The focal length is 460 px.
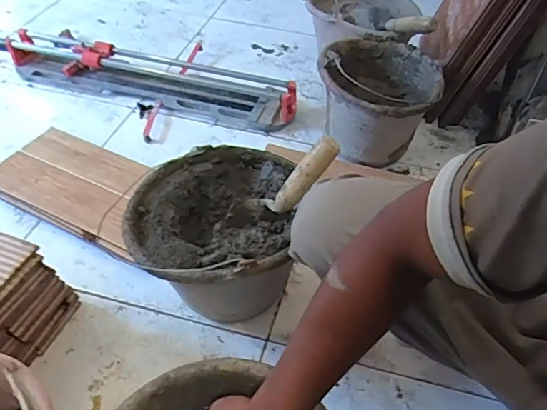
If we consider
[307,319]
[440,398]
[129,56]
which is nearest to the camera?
[307,319]

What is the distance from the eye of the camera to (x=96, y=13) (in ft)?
4.90

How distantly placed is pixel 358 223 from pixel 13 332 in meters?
0.53

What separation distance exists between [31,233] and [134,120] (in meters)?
0.36

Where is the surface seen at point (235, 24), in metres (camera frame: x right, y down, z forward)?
(-0.120, -0.577, 1.494)

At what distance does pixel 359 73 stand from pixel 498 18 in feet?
1.07

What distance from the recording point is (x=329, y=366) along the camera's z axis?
43.6 centimetres

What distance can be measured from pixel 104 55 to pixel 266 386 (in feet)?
3.34

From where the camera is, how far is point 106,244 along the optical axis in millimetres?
870

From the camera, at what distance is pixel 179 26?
4.864 ft

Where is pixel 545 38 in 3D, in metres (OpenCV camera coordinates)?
(0.602, -0.369, 0.988)

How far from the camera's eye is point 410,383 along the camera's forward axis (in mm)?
716

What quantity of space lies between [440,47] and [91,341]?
1.05 meters

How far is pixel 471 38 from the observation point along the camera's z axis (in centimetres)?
101.0

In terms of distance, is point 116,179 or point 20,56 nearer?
point 116,179

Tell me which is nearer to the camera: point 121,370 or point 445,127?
point 121,370

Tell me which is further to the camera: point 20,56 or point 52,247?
point 20,56

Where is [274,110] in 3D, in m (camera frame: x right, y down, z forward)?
(0.003, -0.227, 1.115)

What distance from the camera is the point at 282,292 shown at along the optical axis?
82.0 cm

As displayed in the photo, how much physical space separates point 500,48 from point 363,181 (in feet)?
2.34

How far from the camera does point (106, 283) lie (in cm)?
84.6

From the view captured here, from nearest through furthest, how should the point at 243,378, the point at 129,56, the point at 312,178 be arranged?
the point at 243,378 < the point at 312,178 < the point at 129,56

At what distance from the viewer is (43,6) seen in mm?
1528
